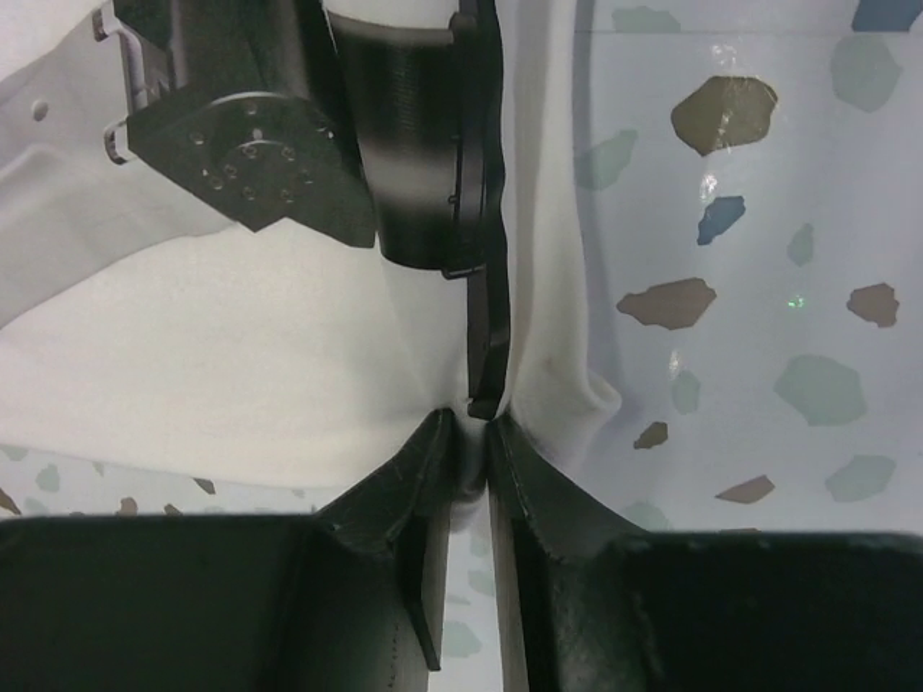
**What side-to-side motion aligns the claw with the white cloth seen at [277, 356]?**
4.9cm left

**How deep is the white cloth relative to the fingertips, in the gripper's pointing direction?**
1.2cm

